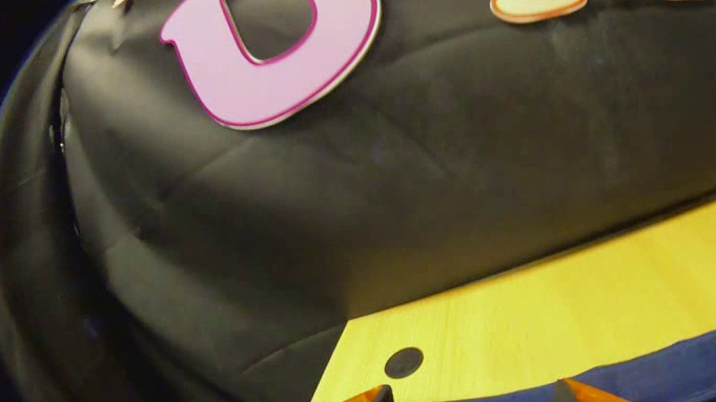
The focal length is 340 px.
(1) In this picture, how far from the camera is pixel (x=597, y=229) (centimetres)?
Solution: 34.6 cm
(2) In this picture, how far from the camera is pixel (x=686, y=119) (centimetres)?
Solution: 25.5 cm
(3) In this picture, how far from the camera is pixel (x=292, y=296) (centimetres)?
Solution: 51.6 cm
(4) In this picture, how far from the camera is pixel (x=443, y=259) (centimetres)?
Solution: 42.3 cm
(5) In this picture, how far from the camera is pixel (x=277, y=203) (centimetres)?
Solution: 43.9 cm
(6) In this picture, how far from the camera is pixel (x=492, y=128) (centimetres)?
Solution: 33.1 cm
